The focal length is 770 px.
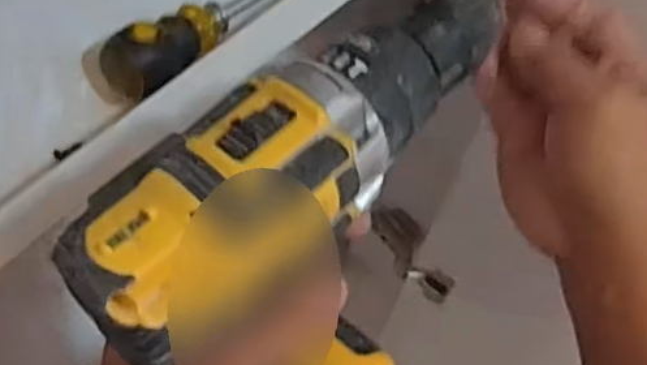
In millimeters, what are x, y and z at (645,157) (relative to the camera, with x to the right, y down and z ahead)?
(135, -10, 348)

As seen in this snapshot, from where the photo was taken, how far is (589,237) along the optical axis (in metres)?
0.36

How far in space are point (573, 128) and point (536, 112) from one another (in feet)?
0.11

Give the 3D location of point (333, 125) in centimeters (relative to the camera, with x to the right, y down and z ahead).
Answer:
(0.3, -1.9, 25.9)

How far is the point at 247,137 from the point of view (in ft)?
0.84

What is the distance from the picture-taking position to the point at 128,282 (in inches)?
8.92

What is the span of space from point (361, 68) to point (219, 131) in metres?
0.06

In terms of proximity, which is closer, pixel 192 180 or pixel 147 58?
pixel 192 180

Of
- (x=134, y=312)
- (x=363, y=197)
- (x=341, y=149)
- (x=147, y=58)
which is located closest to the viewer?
(x=134, y=312)

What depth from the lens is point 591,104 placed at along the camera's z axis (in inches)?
13.85

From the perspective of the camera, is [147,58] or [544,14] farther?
[544,14]

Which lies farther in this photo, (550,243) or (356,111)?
(550,243)

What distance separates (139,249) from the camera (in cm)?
23.3

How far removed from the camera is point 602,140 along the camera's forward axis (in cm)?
35.0

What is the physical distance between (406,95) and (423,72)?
0.038 ft

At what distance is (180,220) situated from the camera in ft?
0.78

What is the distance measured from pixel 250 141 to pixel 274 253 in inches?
1.54

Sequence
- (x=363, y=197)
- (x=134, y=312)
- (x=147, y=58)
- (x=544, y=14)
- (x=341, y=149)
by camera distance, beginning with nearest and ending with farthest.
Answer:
(x=134, y=312)
(x=341, y=149)
(x=363, y=197)
(x=147, y=58)
(x=544, y=14)

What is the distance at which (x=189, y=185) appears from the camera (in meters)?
0.24

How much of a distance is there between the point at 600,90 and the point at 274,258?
173mm

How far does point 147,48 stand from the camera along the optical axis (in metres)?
0.36

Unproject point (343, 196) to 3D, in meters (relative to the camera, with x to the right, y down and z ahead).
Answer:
(0.006, 0.005, 0.272)

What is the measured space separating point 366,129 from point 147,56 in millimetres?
141
